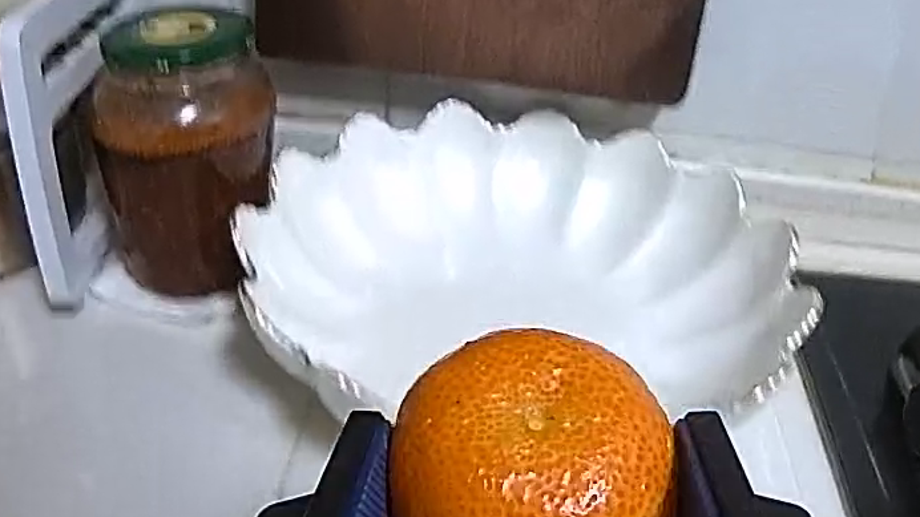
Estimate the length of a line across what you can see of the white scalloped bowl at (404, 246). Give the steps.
Real span ≈ 27.8 cm
Edge pixels: (242, 259), (795, 259)
Span in the image = 795 − 242 = 553 px
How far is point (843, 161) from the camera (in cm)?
54.5
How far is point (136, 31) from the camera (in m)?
0.37
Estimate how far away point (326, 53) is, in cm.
48.0
